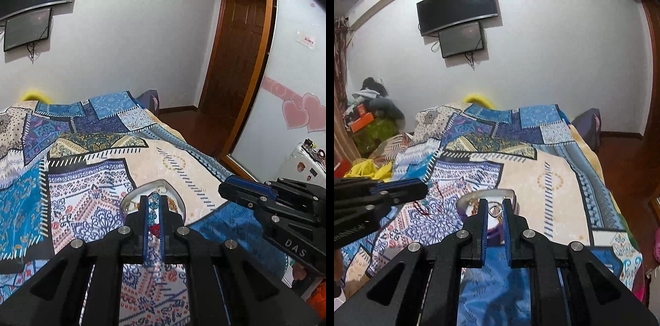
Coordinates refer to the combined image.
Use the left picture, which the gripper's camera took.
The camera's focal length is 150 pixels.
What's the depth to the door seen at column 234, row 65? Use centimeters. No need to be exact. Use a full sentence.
The door seen at column 234, row 65 has a depth from the camera of 143 cm.
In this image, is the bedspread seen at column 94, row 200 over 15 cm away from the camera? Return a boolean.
True
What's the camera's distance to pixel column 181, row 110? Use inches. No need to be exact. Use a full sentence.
The distance from the camera to pixel column 181, row 110 is 84 in.
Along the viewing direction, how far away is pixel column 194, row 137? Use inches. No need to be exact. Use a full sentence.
In camera coordinates, pixel column 194, row 137 has a depth of 66 in.
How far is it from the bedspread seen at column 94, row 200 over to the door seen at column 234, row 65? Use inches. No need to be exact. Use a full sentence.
The bedspread seen at column 94, row 200 and the door seen at column 234, row 65 sit about 78 in from each other.
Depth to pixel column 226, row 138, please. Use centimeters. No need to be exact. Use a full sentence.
From the lens, pixel column 226, row 138 is about 183 cm away.
